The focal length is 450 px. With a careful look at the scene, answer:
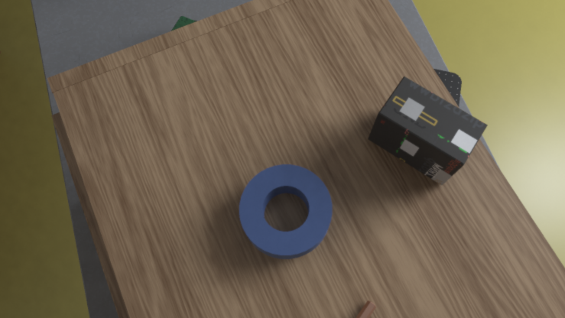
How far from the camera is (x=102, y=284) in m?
0.54

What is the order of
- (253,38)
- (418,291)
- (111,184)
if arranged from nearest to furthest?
(418,291) < (111,184) < (253,38)

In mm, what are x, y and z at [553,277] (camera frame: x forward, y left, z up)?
(308, -189, -82)

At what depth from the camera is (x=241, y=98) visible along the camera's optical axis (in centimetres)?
36.0

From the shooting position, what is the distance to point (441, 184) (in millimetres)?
330

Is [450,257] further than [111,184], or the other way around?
[111,184]

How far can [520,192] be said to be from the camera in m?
1.21

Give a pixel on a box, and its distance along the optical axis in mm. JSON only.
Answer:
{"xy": [426, 131], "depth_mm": 296}

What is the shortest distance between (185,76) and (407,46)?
0.604 ft

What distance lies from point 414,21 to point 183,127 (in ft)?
1.46

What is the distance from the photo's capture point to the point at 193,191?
1.100 feet

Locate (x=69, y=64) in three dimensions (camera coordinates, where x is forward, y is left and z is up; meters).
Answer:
(0.645, 0.294, 0.131)

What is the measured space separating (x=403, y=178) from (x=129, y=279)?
0.678 ft

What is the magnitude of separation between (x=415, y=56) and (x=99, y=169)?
26.4 centimetres

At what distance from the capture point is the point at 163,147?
347mm

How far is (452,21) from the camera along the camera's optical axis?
1.40m

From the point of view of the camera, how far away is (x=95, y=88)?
36.6cm
